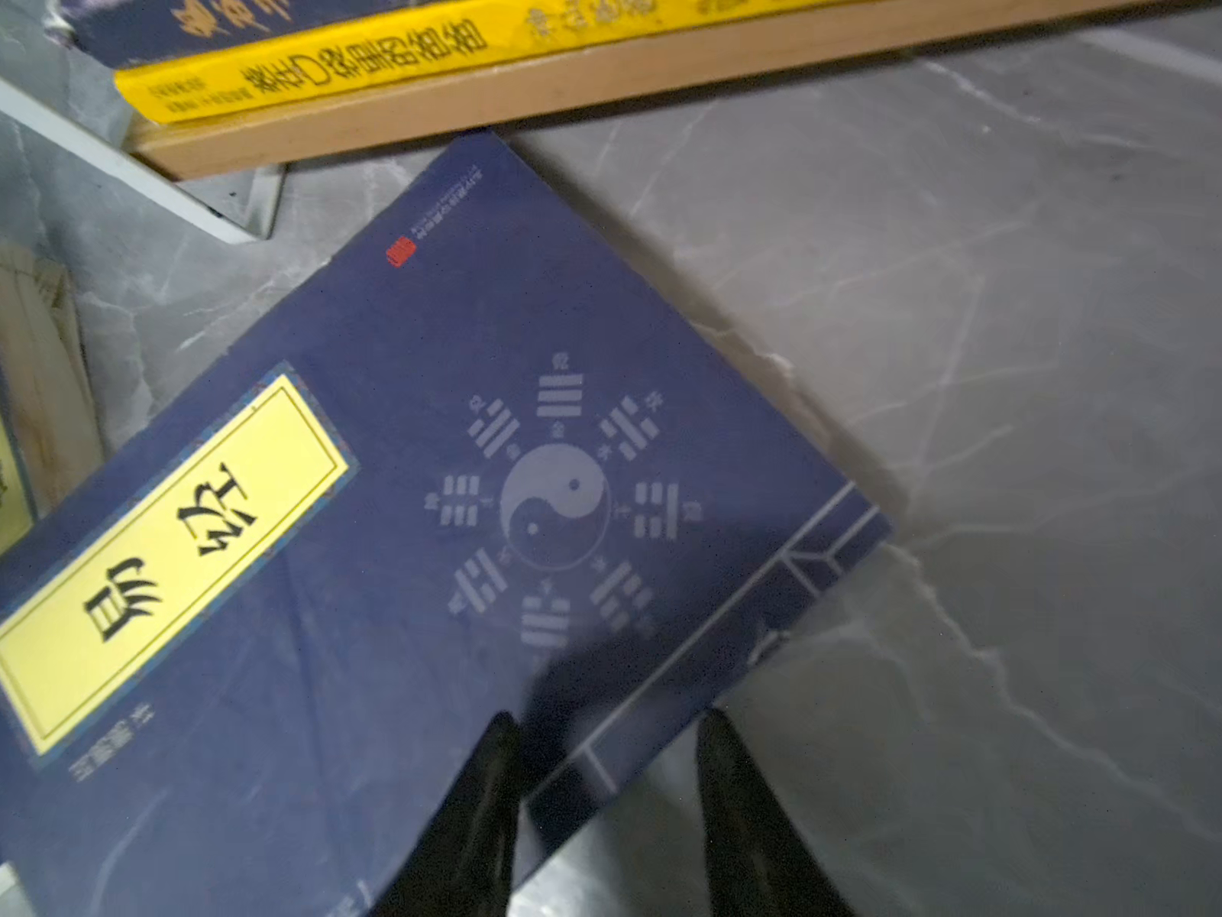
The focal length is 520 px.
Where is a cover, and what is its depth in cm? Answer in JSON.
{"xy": [470, 501], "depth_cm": 11.1}
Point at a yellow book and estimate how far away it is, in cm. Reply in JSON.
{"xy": [450, 36], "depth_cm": 9.6}
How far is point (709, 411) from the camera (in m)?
0.100
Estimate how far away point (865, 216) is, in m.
0.111
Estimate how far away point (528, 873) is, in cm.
9.3
